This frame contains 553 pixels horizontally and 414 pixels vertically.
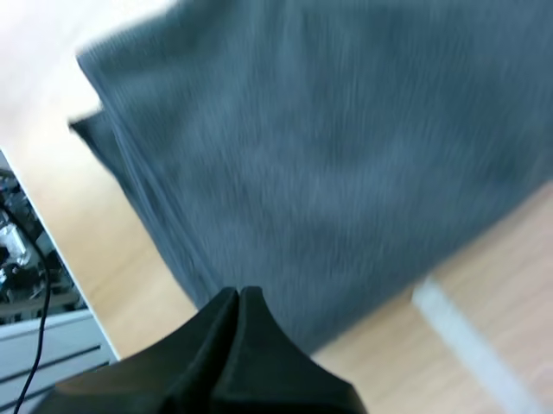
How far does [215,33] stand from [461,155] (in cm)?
14.1

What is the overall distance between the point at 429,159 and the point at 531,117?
4.4 centimetres

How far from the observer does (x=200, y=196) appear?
17.0 cm

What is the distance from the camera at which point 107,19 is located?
20.7 cm

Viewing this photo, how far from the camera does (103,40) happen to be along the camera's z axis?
195mm

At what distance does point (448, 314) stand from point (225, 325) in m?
0.10

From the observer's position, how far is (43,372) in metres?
0.60

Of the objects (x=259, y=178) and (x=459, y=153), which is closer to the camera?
(x=459, y=153)

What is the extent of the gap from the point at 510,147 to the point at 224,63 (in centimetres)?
14.2

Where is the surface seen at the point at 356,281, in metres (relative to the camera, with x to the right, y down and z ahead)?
(0.034, 0.032, 0.148)

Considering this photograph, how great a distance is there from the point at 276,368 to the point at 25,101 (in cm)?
24.6

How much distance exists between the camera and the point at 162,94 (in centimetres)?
18.2

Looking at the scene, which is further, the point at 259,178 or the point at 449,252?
the point at 259,178

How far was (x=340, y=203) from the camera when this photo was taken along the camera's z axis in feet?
0.50

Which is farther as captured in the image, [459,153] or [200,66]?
[200,66]

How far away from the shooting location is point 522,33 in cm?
14.3

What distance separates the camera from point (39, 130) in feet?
0.69

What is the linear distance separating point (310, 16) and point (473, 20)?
7.6 cm

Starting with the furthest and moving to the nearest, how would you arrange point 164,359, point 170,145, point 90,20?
point 90,20 > point 170,145 > point 164,359

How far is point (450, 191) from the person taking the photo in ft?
0.47

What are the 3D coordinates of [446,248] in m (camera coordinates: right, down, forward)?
(0.071, 0.017, 0.142)

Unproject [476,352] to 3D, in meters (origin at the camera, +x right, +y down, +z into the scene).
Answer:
(0.083, 0.061, 0.140)

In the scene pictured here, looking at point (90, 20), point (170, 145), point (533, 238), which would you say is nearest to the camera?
point (533, 238)
